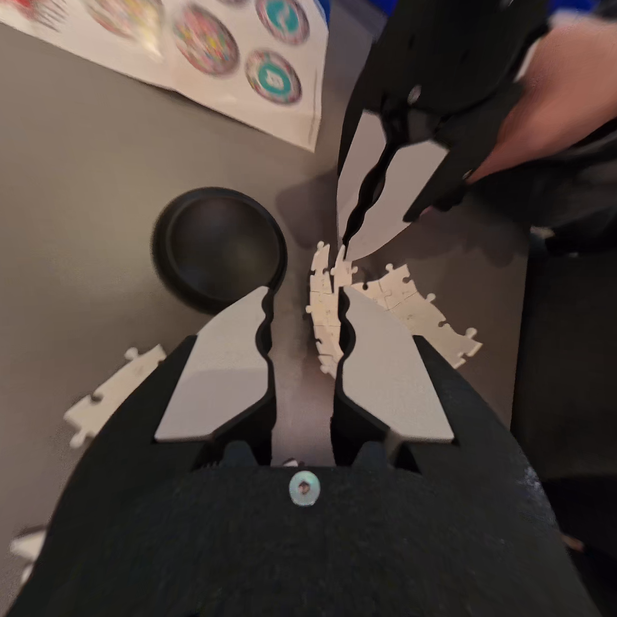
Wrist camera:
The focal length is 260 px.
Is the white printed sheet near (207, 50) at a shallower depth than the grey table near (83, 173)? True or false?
False.
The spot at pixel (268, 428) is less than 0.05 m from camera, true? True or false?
False.
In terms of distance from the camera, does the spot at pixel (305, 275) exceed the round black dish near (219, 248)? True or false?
True.
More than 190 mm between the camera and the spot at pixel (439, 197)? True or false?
False.
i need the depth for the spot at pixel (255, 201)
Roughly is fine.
19 cm.
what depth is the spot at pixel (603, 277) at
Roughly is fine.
27 cm.
